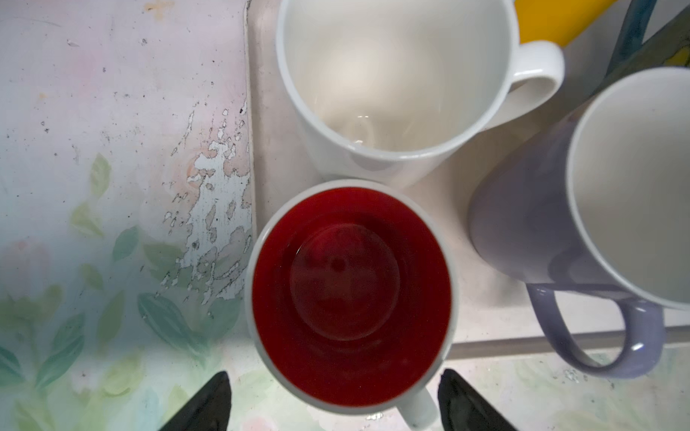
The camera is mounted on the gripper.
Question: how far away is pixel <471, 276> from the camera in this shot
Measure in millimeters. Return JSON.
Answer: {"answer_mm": 177}

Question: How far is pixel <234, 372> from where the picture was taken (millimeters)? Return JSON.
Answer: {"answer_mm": 168}

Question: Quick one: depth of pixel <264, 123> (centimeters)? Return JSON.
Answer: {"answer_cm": 19.0}

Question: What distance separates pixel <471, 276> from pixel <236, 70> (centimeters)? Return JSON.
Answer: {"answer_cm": 22.4}

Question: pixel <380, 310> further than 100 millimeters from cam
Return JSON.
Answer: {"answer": true}

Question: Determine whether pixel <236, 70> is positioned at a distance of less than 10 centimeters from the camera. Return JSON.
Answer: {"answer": false}

